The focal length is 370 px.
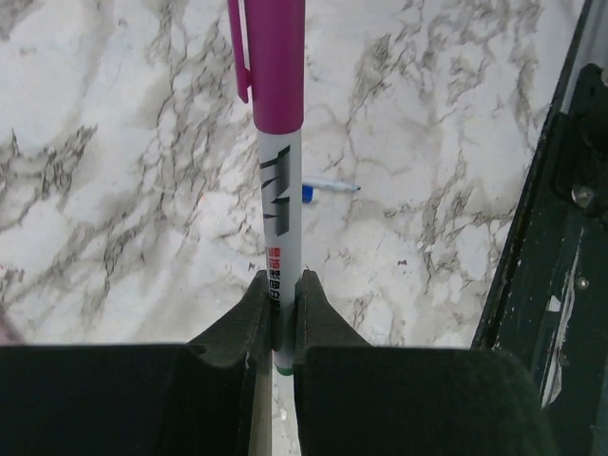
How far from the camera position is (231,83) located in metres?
0.339

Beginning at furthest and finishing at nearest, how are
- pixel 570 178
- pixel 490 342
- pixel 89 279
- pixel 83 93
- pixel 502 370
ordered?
pixel 570 178, pixel 490 342, pixel 83 93, pixel 89 279, pixel 502 370

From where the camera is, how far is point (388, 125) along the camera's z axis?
0.371 metres

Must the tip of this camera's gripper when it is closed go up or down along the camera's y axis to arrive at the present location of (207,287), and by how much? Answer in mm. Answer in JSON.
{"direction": "down", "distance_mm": 24}

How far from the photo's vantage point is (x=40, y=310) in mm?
260

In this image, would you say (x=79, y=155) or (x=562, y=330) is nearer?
(x=79, y=155)

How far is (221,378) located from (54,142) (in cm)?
31.9

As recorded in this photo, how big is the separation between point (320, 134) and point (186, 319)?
0.201 m

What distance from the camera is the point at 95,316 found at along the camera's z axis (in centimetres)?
26.8

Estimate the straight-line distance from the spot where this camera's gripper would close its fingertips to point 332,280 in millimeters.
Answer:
174

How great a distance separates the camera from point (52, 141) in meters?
0.288

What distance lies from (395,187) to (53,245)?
28.9cm

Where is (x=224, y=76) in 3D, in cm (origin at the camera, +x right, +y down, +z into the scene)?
(-7.5, -14.3, 33.8)

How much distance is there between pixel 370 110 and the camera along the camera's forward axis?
1.214 ft

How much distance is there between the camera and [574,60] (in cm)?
46.7

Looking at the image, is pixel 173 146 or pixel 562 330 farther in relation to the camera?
pixel 562 330

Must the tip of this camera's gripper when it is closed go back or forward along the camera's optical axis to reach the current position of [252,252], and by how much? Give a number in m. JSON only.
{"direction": "forward", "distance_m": 0.158}

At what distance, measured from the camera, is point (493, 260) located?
36.6 cm

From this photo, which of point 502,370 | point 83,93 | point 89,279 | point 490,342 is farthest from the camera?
point 490,342

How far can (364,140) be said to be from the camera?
360 mm

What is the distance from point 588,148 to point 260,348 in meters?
0.495

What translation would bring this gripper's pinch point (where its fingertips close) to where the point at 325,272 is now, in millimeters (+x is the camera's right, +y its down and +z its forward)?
(22, 15, 170)

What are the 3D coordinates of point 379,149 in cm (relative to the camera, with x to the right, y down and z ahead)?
(7.0, -8.1, 36.2)

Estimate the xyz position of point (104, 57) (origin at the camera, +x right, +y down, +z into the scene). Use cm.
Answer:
(-17.2, -14.9, 31.4)

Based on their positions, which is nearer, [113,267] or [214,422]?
[214,422]

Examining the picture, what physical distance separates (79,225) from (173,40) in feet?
0.605

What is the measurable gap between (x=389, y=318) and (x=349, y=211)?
0.101 m
